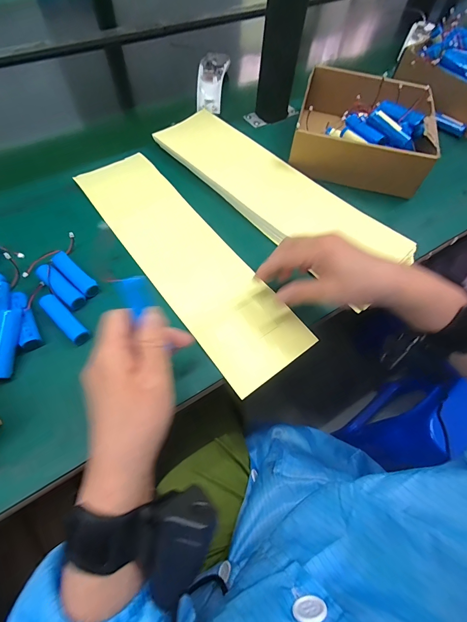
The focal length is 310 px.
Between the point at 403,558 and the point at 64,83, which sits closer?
the point at 403,558

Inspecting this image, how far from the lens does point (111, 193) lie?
1.436ft

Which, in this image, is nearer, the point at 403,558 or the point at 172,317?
the point at 403,558

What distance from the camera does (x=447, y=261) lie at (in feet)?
2.509

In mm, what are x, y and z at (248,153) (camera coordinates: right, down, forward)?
(24, -248, 490)

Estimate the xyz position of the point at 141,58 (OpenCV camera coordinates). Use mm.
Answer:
(-324, -893, 1100)

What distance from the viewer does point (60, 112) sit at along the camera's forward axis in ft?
4.919

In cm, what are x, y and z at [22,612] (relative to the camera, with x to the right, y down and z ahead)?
(-13.0, 18.6, 19.2)

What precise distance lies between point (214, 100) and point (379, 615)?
2.262 ft

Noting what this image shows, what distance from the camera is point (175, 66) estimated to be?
1.111 metres

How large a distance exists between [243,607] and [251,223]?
0.385m

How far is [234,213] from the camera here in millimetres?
437

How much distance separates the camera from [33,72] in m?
1.376

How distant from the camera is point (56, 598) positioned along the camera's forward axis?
0.630 feet

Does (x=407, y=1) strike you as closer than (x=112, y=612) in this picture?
No

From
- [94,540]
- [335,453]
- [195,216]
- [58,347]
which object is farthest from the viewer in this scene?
[335,453]

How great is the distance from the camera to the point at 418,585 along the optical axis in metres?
0.190

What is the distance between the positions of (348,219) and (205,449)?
1.241ft

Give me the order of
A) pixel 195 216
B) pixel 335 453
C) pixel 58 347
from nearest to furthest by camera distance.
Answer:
pixel 58 347
pixel 195 216
pixel 335 453

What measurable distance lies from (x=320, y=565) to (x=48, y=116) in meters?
1.912

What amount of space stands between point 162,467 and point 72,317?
0.746 feet

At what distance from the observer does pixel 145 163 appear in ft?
1.532

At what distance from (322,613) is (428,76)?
78.4 cm
